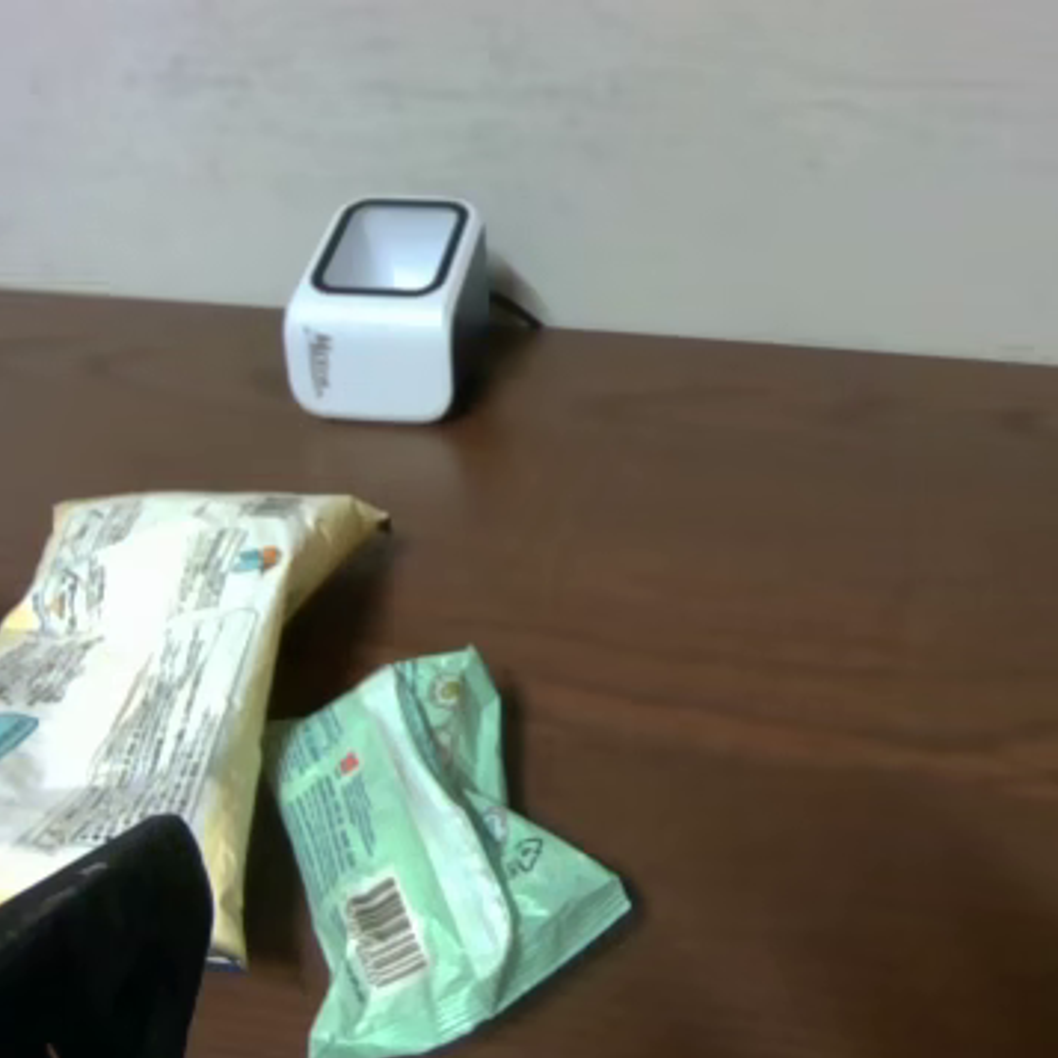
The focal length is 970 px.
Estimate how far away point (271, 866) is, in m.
0.27
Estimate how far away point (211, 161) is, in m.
0.58
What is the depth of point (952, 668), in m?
0.34
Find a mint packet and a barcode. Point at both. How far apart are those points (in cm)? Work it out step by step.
Mint packet: at (457, 902), depth ≈ 22.9 cm
Barcode: at (386, 937), depth ≈ 22.4 cm
Offset in the image plane ≈ 1.7 cm
Depth offset = 22.9 - 22.4 = 0.5 cm
Total distance = √(offset in the image plane² + depth offset²) = √(1.7² + 0.5²) = 1.8 cm
